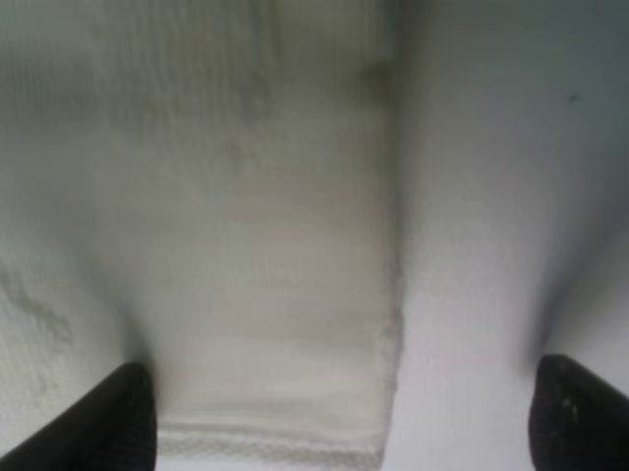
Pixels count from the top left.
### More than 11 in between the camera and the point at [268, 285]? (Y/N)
N

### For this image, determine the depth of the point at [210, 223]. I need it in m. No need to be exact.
around 0.12 m

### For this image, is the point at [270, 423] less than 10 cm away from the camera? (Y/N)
N

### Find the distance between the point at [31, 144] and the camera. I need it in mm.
around 111 mm

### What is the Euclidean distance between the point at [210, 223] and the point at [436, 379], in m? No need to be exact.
around 0.06 m

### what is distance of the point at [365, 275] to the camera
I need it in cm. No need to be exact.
around 12 cm

